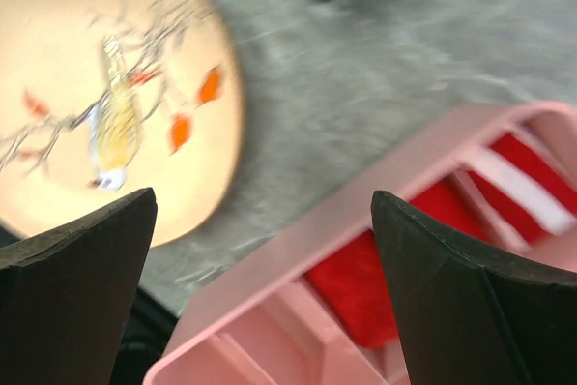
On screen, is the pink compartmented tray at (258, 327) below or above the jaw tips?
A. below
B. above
A. below

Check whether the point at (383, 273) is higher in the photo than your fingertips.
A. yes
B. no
B. no

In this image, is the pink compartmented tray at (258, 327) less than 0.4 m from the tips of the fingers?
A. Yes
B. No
A. Yes

